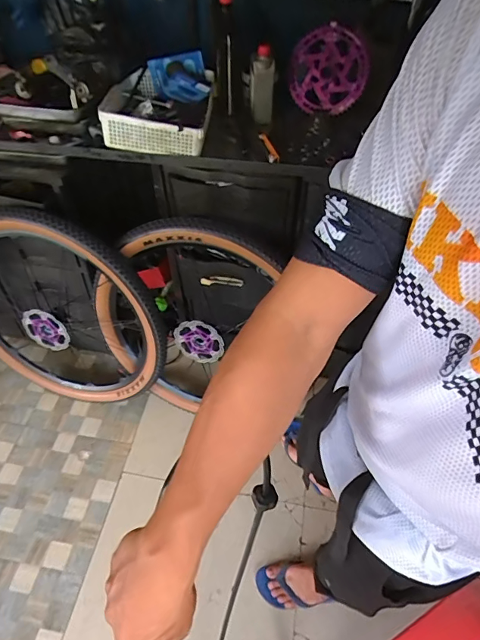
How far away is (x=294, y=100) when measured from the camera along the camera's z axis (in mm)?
1119

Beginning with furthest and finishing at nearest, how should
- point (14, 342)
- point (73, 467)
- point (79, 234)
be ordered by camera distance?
point (14, 342)
point (73, 467)
point (79, 234)

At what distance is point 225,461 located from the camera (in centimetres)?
35.5

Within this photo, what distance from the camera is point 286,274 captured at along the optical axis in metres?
0.36

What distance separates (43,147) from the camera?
1.08m

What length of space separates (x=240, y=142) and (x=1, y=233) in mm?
727

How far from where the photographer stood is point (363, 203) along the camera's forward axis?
0.977 feet

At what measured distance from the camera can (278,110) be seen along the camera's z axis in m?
1.10

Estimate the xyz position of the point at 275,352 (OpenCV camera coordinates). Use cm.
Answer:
(3.0, 2.7, 35.9)

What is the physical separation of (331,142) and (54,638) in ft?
4.74

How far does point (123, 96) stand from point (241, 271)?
1.739 ft

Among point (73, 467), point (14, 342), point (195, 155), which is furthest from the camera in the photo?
point (14, 342)

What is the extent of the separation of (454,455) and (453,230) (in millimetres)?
155

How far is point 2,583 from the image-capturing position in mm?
1191

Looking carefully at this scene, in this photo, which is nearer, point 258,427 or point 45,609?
point 258,427

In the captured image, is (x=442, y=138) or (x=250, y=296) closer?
(x=442, y=138)

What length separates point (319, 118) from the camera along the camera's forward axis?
1.06 m

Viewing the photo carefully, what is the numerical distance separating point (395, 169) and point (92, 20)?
1125 mm

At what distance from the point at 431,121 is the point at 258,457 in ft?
0.93

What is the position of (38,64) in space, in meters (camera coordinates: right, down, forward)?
(-0.559, -0.711, 1.176)

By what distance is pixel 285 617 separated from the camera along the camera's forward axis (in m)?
1.13

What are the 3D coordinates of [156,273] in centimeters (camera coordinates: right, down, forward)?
(-29.4, -16.4, 148.8)

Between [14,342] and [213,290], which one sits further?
[14,342]
